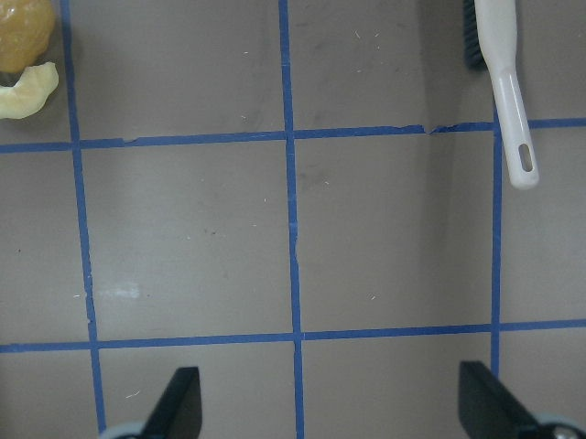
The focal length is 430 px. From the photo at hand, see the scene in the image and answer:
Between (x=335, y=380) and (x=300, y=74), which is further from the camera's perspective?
(x=335, y=380)

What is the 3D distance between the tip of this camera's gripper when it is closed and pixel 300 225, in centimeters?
33.9

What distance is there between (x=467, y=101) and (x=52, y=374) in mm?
590

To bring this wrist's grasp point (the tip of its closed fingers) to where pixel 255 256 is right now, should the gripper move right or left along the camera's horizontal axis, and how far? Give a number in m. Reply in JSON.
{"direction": "left", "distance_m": 0.058}

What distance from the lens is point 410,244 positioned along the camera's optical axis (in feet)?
1.63

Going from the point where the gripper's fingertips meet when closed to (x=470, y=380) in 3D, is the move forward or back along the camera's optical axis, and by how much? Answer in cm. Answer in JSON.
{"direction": "back", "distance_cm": 2.5}

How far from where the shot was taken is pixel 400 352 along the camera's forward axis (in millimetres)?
513

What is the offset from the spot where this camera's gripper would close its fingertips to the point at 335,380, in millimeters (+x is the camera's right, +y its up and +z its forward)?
(38, -137, 357)

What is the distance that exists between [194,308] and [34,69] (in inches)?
12.40

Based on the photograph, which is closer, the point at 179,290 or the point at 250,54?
the point at 250,54

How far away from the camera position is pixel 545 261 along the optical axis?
0.50 meters

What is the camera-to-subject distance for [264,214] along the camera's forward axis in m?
0.49

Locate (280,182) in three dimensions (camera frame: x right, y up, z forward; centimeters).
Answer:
(-1.6, 4.4, 49.0)

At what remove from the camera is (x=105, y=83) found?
0.48 m

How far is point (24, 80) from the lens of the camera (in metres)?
0.45

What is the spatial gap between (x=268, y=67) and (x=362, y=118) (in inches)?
4.70

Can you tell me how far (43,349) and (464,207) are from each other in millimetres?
532

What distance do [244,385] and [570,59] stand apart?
1.752 ft

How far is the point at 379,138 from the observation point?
0.48 m

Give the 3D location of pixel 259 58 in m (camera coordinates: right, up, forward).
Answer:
(-0.039, 0.181, 0.474)

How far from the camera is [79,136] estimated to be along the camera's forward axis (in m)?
0.48

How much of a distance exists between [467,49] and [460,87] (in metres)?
0.04

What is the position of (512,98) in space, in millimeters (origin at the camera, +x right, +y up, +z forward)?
(211, 119, 411)

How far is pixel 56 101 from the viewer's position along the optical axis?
0.48 meters
